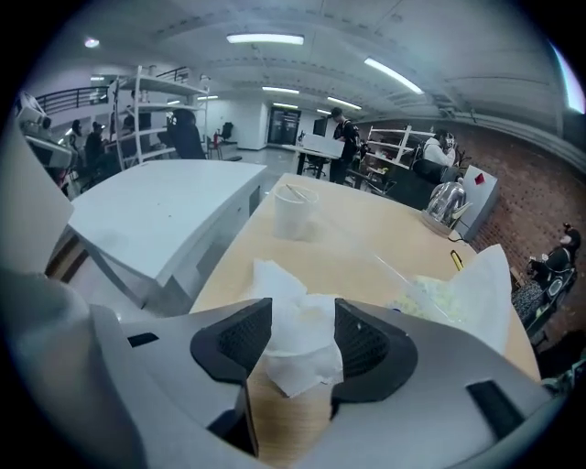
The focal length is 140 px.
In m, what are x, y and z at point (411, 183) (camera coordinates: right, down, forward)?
(0.900, -0.394, 0.890)

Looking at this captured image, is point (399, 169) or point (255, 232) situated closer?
point (255, 232)

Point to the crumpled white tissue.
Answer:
(298,340)

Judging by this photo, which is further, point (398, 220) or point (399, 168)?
point (399, 168)

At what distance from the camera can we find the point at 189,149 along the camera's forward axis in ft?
2.87

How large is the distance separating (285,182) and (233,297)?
40.1 cm

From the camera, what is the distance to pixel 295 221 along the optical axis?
0.20m

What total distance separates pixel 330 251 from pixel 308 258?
0.04 meters

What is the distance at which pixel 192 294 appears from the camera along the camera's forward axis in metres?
0.19

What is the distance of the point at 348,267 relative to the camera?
0.20m

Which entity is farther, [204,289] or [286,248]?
[286,248]

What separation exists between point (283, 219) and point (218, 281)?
4.80 inches

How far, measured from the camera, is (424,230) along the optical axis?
0.37 m

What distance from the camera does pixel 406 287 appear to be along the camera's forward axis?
17.8 cm

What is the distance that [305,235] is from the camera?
0.24 meters

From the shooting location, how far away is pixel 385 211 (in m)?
0.42

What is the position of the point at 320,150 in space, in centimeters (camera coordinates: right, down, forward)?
(33.3, -130.0, 198.4)

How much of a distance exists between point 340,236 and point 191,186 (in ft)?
1.31
